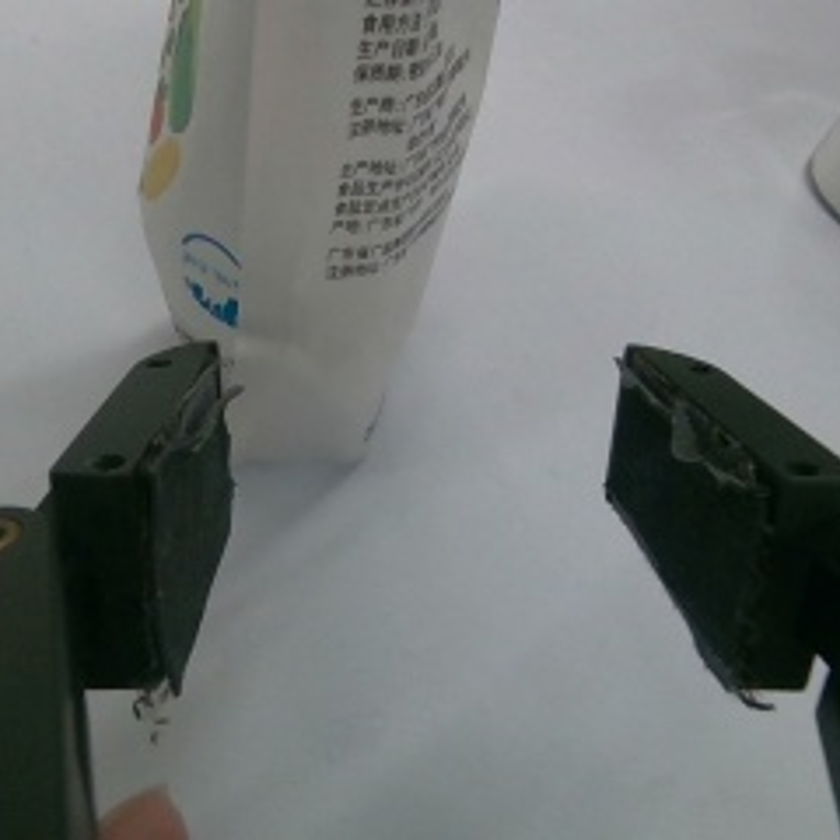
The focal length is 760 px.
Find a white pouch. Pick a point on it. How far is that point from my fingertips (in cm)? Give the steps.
Where the fingertips would meet: pixel (404, 387), depth ≈ 10.8 cm
White pouch: pixel (316, 99), depth ≈ 9.8 cm
Forward = object depth - fingertip depth = 9.8 - 10.8 = -1.0 cm
Right of the fingertips ≈ -1.2 cm
Down from the fingertips ≈ -3.7 cm
Total distance = √(forward² + right² + down²) = √((-1.0)² + (-1.2)² + (-3.7)²) = 4.0 cm
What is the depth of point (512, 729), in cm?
13.4
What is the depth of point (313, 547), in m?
0.15
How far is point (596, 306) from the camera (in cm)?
21.4
